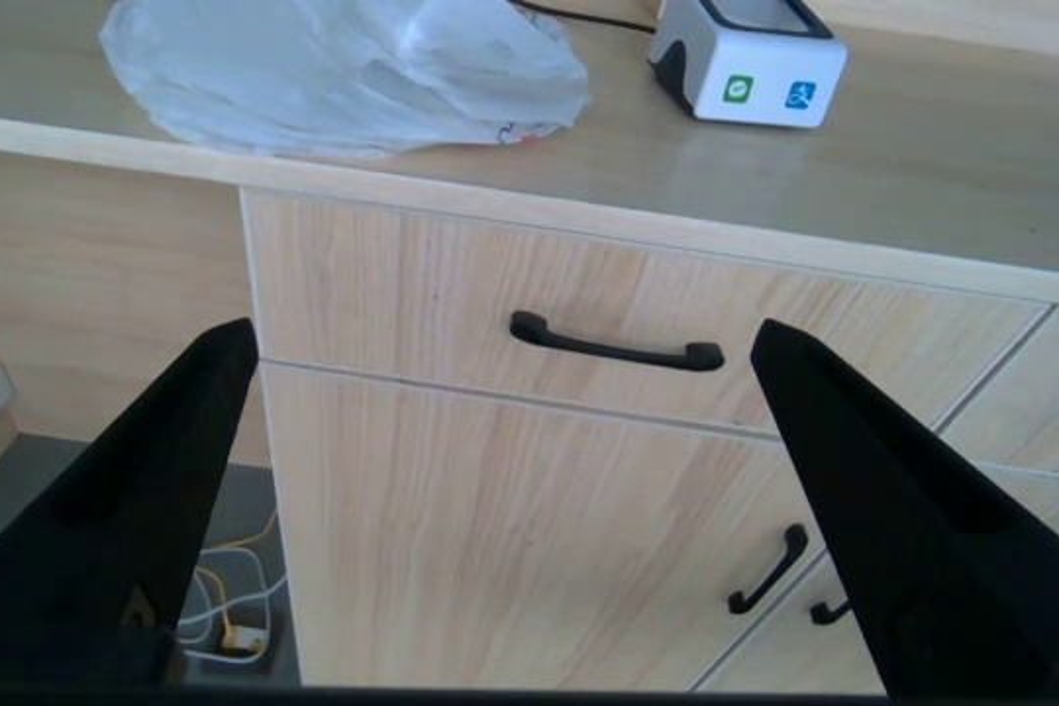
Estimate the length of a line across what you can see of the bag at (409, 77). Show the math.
Actual span ≈ 26.2 cm
Endpoints: (118, 77), (585, 77)
Apparent span = 585 - 118 = 467 px
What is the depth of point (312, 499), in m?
0.482
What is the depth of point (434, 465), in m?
0.442
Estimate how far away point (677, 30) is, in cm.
44.5
